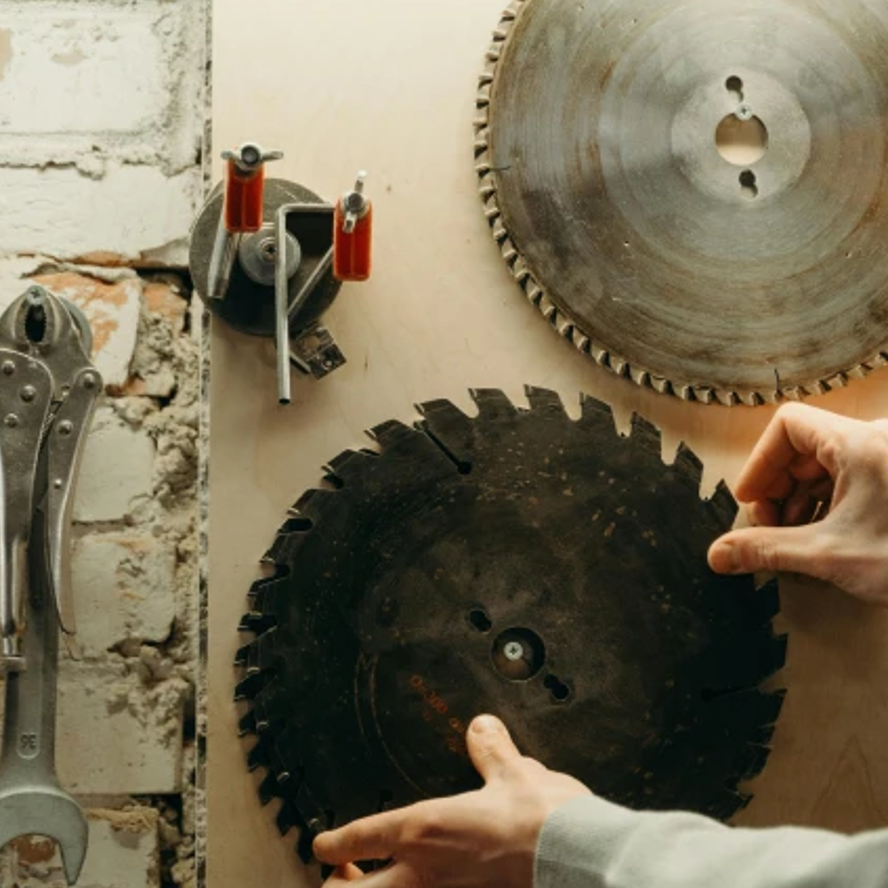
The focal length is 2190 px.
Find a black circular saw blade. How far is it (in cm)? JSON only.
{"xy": [506, 620], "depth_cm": 112.0}
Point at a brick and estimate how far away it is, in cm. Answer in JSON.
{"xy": [38, 74], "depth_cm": 120.5}
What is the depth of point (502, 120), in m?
1.15
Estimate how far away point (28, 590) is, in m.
1.10
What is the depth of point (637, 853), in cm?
98.6
